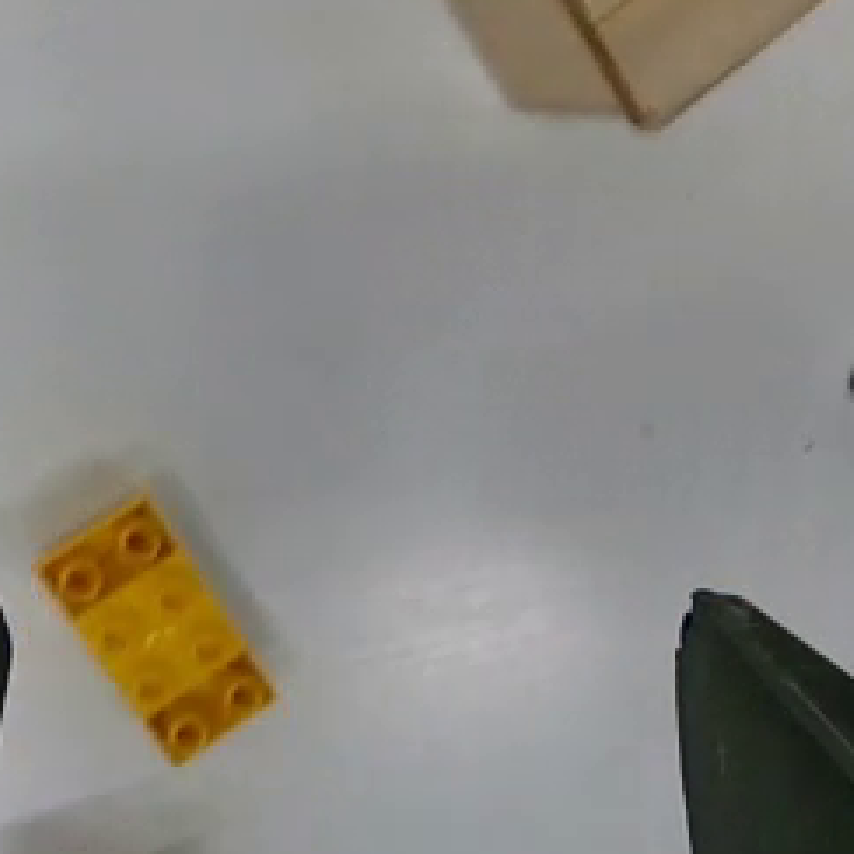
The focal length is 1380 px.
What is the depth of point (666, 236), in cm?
36.8
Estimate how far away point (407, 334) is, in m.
0.350
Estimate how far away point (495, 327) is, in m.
0.357
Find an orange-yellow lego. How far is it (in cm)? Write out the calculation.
Position in the image: (124, 579)
Edges: (89, 529), (230, 730)
Span in pixels = √((230 − 89)² + (730 − 529)²) = 246 px
Real span ≈ 6.1 cm
Depth = focal length × real span / span in pixels = 1380 × 6.1 / 246 = 34.2 cm
